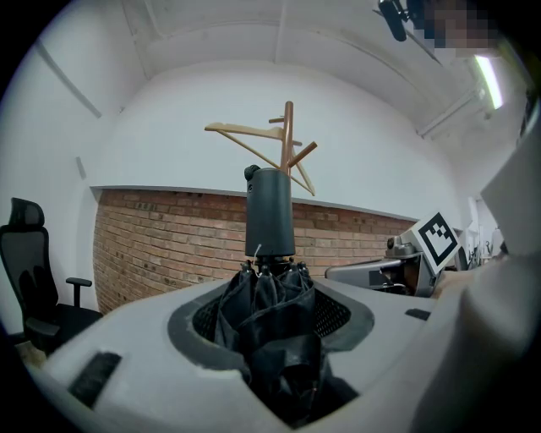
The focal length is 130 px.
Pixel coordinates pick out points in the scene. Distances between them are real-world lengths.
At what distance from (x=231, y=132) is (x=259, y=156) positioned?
0.317 ft

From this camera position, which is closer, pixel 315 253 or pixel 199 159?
pixel 199 159

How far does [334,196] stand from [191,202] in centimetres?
86.6

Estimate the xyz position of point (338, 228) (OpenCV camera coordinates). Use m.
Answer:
(0.451, 0.087, 0.793)

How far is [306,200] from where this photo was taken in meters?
0.68

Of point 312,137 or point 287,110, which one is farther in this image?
point 312,137

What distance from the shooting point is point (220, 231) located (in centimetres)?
72.5

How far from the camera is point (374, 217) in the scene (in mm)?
836

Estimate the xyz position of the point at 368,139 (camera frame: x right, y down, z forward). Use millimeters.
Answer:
(760, -603, 768)

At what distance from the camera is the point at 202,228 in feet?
2.35

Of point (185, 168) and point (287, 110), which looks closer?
point (287, 110)

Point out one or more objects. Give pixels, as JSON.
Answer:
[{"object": "folded umbrella", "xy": [271, 215]}]

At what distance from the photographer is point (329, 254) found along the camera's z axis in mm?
760

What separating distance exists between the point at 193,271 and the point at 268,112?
1135 mm

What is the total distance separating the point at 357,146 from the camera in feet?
2.44

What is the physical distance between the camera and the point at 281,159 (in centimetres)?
34.9

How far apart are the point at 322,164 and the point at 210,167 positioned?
0.63 metres

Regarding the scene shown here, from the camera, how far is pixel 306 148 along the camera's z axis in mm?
308
